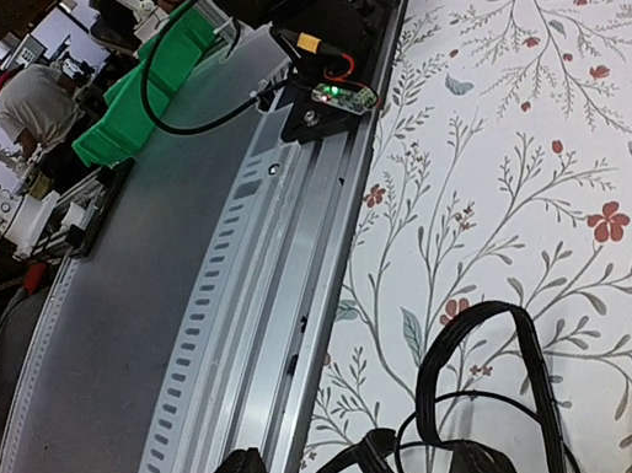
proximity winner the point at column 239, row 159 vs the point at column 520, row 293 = point at column 520, row 293
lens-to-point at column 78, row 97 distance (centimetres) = 249
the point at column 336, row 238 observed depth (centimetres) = 24
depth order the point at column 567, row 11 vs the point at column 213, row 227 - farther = point at column 213, row 227
